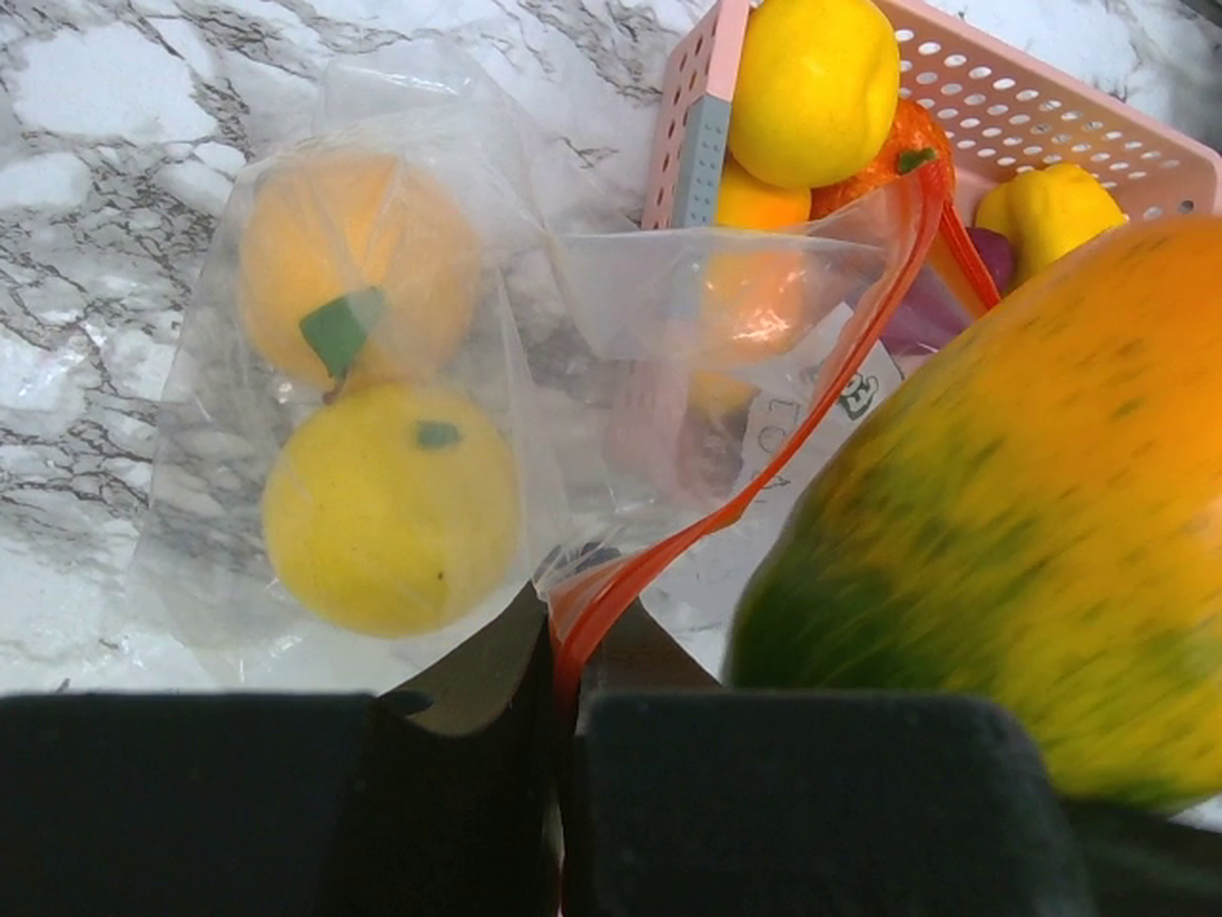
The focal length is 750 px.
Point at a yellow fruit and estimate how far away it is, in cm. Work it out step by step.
Location: (392, 507)
Edges: (262, 510), (520, 510)
Apparent size = 520 - 262 = 258 px
True size: about 7.5 cm
Distance from the camera = focal length * true size / apparent size = 750 * 7.5 / 258 = 21.8 cm
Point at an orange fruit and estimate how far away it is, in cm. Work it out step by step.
Location: (354, 249)
Edges: (359, 149), (359, 379)
Apparent size = 379 - 149 = 230 px
True size: about 7.0 cm
Distance from the camera = focal length * true size / apparent size = 750 * 7.0 / 230 = 22.8 cm
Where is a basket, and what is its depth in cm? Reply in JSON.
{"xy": [993, 96], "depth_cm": 33.8}
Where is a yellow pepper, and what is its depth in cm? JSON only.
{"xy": [1041, 201], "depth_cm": 36.9}
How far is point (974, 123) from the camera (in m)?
0.362
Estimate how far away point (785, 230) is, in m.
0.301
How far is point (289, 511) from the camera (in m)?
0.213
